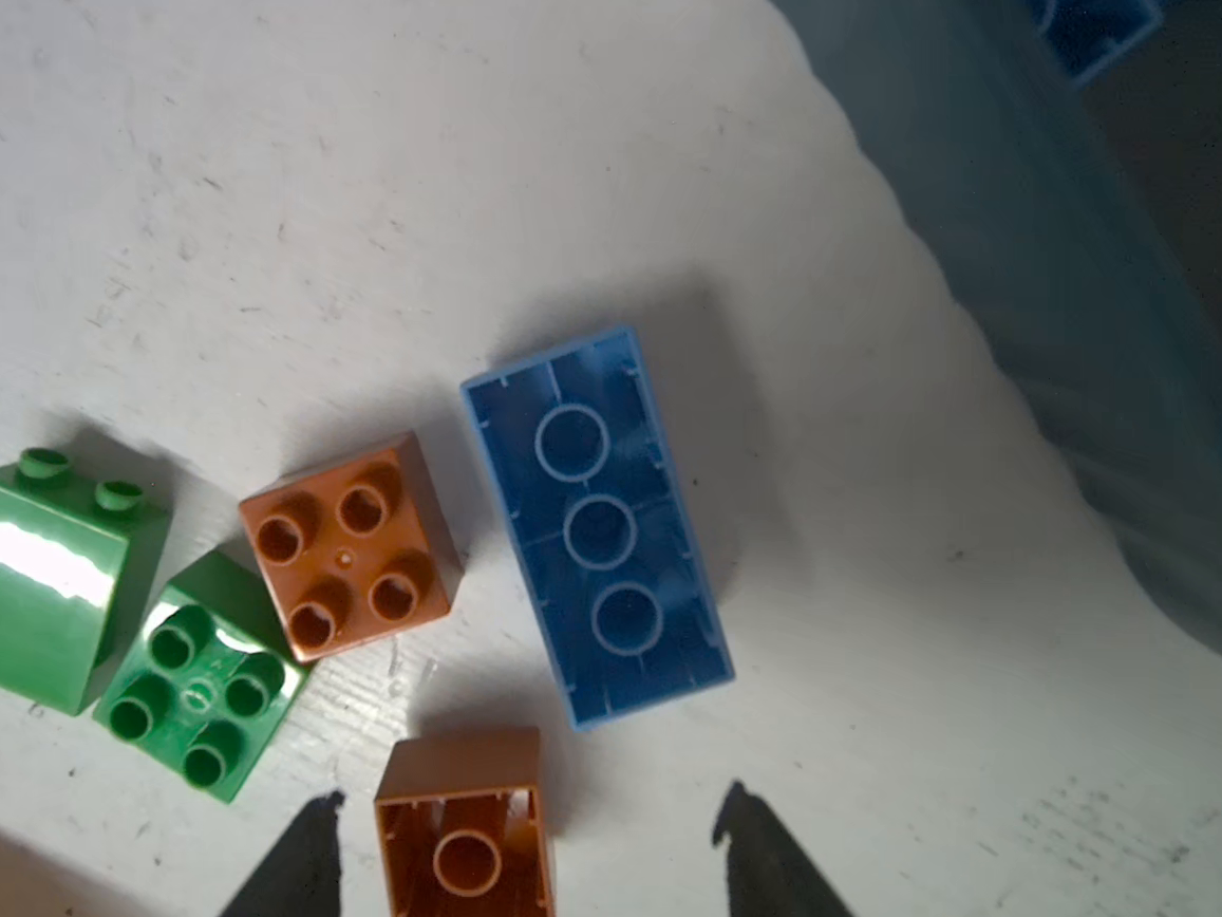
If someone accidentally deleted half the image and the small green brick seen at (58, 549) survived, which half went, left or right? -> right
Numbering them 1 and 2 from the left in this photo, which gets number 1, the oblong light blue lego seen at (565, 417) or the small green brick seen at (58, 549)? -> the small green brick
